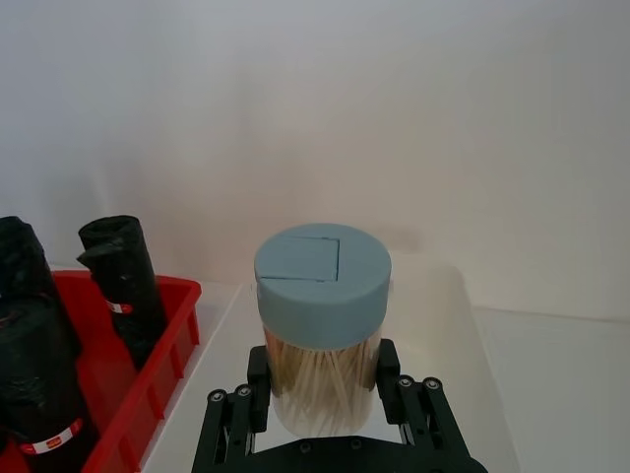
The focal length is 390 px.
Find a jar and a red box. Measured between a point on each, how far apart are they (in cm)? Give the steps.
Jar: at (322, 273), depth ≈ 11.9 cm
Red box: at (128, 399), depth ≈ 28.6 cm
Gap in the image plane ≈ 17.8 cm
Depth gap = 28.6 - 11.9 = 16.7 cm
Total distance = √(gap in the image plane² + depth gap²) = √(17.8² + 16.7²) = 24.4 cm
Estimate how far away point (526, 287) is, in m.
0.469
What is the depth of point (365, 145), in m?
0.405
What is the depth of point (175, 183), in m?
0.463
